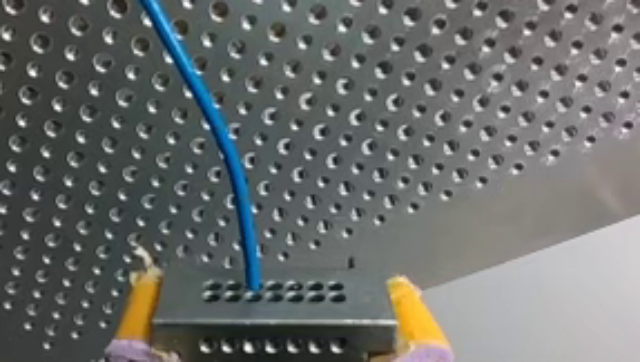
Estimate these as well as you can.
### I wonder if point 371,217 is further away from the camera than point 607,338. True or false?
False

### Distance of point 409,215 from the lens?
Roughly 39.0 centimeters

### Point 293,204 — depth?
Roughly 37.3 centimeters

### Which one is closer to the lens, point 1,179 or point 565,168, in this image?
Point 1,179

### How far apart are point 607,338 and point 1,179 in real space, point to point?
Roughly 40.7 centimeters

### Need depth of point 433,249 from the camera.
Roughly 40.9 centimeters

